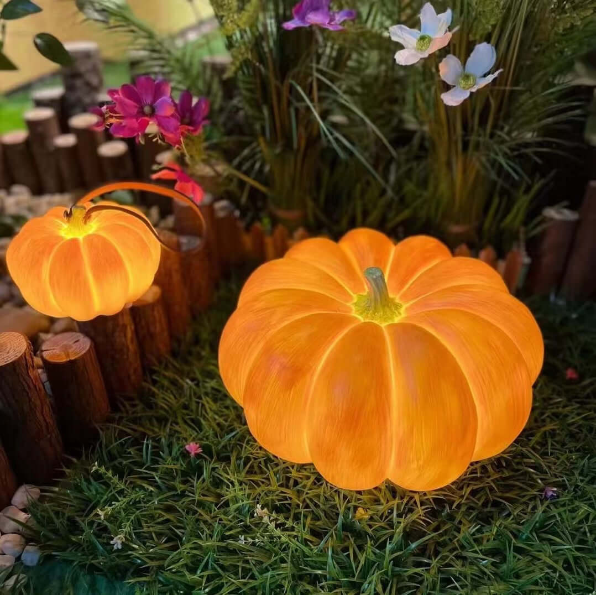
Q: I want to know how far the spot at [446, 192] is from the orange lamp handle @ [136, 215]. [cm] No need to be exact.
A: 40 centimeters
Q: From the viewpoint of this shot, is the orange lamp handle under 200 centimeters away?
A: yes
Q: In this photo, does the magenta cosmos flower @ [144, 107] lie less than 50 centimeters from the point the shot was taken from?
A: no
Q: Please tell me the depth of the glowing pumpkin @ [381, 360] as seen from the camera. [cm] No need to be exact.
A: 85 centimeters
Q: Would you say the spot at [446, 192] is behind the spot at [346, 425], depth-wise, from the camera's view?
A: yes
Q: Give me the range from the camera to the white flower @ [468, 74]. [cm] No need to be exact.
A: 94 centimeters
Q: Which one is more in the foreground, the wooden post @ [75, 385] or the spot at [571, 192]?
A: the wooden post @ [75, 385]
